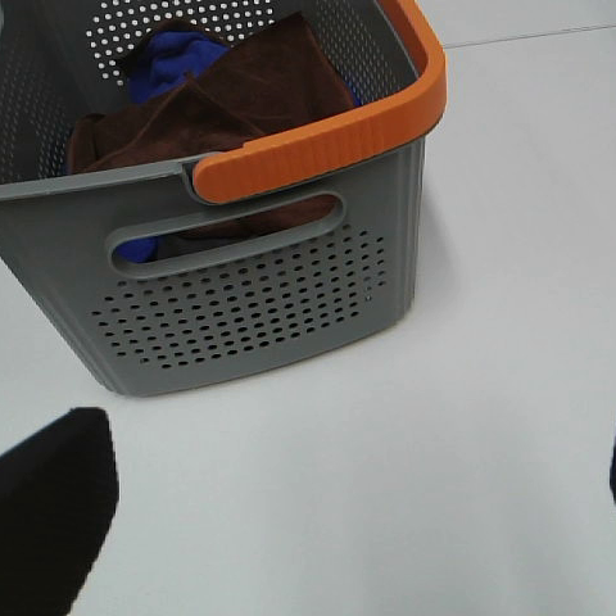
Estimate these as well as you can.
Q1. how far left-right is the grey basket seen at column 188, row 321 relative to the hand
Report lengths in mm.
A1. 96 millimeters to the left

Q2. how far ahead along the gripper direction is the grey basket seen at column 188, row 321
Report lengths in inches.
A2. around 9.2 inches

